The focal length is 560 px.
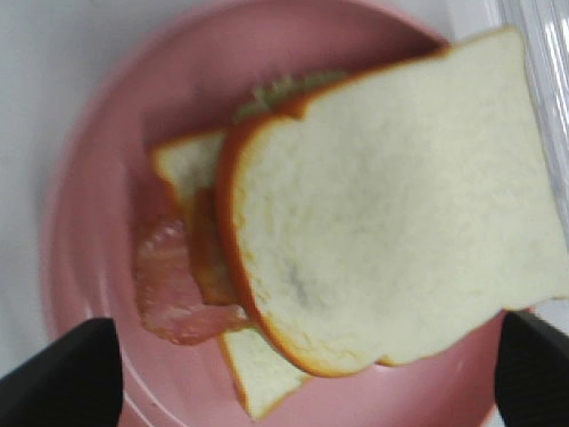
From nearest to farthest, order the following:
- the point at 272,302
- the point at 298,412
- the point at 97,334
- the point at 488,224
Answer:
the point at 97,334, the point at 272,302, the point at 488,224, the point at 298,412

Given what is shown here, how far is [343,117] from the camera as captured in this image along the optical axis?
19.0 cm

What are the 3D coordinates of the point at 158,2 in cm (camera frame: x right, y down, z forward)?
(-4.8, -8.1, 21.9)

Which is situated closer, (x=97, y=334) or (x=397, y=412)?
(x=97, y=334)

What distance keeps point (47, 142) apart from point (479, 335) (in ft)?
0.693

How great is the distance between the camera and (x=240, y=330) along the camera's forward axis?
0.219 meters

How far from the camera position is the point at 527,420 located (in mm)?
106

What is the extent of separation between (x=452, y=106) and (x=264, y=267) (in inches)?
3.56

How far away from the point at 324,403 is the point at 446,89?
14.8 centimetres

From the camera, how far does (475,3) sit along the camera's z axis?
268mm

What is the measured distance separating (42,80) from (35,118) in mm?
14

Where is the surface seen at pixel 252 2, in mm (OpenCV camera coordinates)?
(-12, -76, 202)

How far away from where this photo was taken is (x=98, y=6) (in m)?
0.212

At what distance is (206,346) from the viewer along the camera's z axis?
9.31 inches

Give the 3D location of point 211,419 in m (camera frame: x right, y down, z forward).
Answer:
(-0.031, 0.086, 0.239)

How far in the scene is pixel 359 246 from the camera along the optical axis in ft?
0.647

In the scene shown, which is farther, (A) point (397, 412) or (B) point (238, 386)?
(A) point (397, 412)

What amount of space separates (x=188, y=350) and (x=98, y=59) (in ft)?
0.391

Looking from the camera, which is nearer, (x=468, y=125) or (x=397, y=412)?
(x=468, y=125)

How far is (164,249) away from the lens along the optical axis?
8.16 inches

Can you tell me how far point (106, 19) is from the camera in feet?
0.701

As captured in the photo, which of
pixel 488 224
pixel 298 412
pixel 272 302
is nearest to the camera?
pixel 272 302

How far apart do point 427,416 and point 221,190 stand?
0.158 metres
